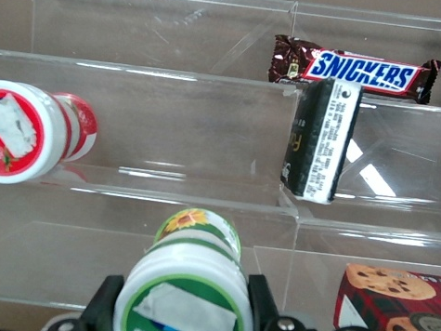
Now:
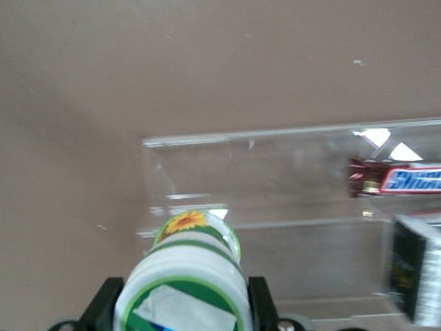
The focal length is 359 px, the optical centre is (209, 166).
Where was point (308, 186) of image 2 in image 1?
[225, 68]
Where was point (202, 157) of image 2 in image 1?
[105, 5]
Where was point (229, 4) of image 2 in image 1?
out of view
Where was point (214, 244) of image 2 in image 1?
moved
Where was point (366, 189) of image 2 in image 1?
[286, 69]
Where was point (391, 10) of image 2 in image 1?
out of view
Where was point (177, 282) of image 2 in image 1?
moved
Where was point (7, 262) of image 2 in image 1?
out of view
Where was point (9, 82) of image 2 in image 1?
out of view
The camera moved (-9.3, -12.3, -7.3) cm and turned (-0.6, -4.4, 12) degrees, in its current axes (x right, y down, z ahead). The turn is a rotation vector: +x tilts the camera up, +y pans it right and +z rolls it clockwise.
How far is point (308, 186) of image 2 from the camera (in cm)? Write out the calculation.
Same point in image 1: (225, 68)
Lens distortion: small
Corrected for the turn = (225, 68) rotated by (0.6, 4.4, -12) degrees = (231, 59)
Parallax in y = 59 - 186 = -127 px
Pixels from centre = 59 - 166 = -107 px
Depth = (focal length × move down - pixels from centre × move ahead) / parallax = (359 × (-12.3) - (-107) × (-7.3)) / (-127) = (-4415.7 - 781.1) / (-127) = -5196.8 / (-127) = 40.9 cm
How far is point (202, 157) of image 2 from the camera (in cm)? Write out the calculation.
Same point in image 1: (105, 5)
Lens distortion: small
Corrected for the turn = (105, 5) rotated by (0.6, 4.4, -12) degrees = (103, 26)
Parallax in y = 26 - 157 = -131 px
Pixels from centre = 26 - 166 = -140 px
Depth = (focal length × move down - pixels from centre × move ahead) / parallax = (359 × (-12.3) - (-140) × (-7.3)) / (-131) = (-4415.7 - 1022) / (-131) = -5437.7 / (-131) = 41.5 cm
